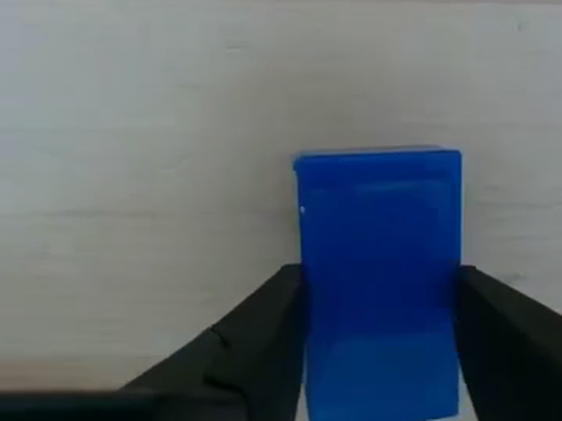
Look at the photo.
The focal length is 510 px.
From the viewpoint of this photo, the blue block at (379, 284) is 104mm away.
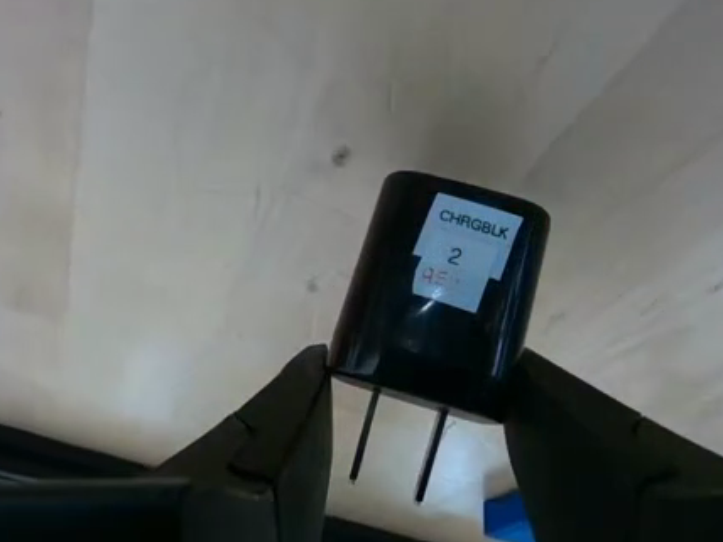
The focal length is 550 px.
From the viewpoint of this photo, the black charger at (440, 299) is 93mm away.
